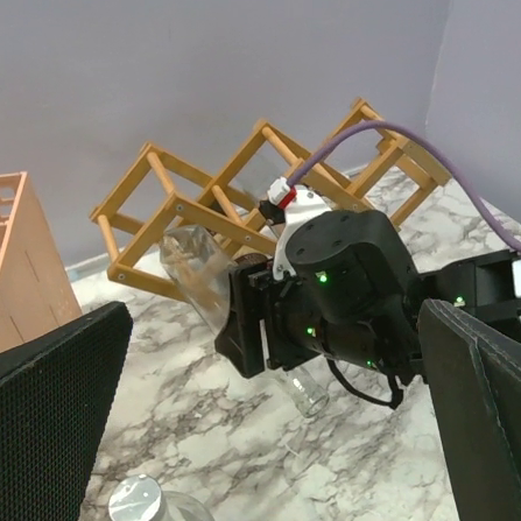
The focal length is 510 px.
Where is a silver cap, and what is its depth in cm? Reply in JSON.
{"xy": [147, 497], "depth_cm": 31.0}
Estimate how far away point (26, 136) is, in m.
0.646
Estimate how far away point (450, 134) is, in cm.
103.0
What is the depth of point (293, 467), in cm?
56.2
